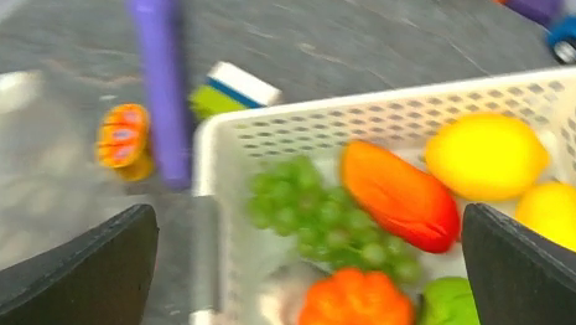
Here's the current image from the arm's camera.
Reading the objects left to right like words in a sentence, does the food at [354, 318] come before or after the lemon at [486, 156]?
Before.
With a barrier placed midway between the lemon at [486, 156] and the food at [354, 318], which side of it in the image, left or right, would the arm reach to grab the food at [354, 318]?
Left.
